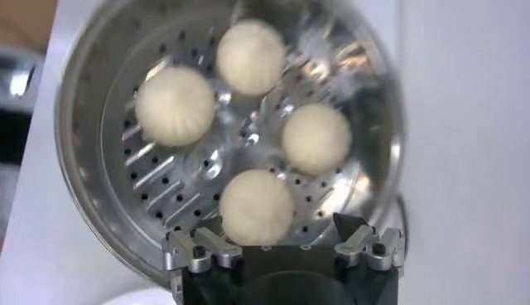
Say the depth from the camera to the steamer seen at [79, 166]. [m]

0.20 m

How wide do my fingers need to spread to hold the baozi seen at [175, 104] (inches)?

3 in

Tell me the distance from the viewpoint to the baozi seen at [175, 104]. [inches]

10 in

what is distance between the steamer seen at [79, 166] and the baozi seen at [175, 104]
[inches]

4 in

